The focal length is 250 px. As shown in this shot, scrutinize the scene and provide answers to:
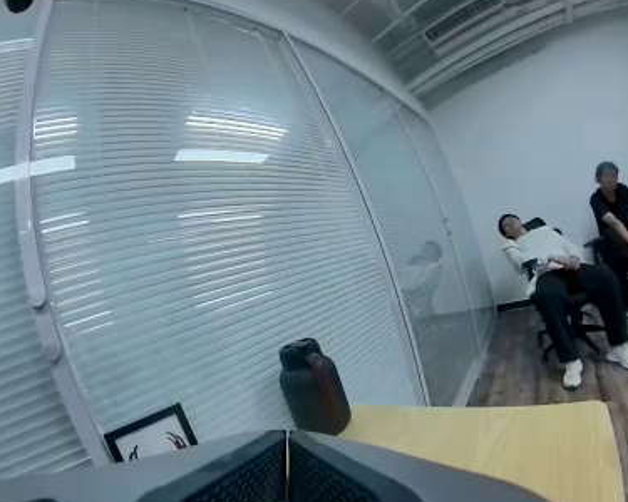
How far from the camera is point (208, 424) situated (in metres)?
0.411

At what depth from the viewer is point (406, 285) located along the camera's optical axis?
1083 mm

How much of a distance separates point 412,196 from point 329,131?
2.143 ft

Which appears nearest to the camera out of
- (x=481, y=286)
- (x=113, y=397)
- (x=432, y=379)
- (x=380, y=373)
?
(x=113, y=397)

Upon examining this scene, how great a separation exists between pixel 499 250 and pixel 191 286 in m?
2.771

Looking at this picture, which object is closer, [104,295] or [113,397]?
[113,397]

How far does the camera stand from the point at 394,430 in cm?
39.7

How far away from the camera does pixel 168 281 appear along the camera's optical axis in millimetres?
478

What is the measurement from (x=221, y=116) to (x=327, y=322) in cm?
70.4

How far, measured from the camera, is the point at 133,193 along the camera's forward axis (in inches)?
19.16

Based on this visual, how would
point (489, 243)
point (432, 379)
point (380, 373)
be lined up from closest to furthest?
point (380, 373), point (432, 379), point (489, 243)

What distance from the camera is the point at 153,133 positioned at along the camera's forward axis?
567mm

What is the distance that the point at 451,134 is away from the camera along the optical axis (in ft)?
8.277

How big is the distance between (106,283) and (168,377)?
0.728 ft

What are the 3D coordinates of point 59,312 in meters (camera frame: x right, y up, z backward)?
(-0.448, -0.083, -0.314)

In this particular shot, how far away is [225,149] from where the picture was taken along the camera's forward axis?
0.698 meters

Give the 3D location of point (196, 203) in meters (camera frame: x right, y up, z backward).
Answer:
(-0.279, 0.123, -0.584)

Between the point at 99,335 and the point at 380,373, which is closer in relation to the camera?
the point at 99,335

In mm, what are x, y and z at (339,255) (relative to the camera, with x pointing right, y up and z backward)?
(84, -13, -854)

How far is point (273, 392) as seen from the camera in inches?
21.06

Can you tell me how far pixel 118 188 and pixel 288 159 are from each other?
537 millimetres

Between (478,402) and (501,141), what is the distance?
238.7 centimetres

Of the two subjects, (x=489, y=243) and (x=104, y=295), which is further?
(x=489, y=243)
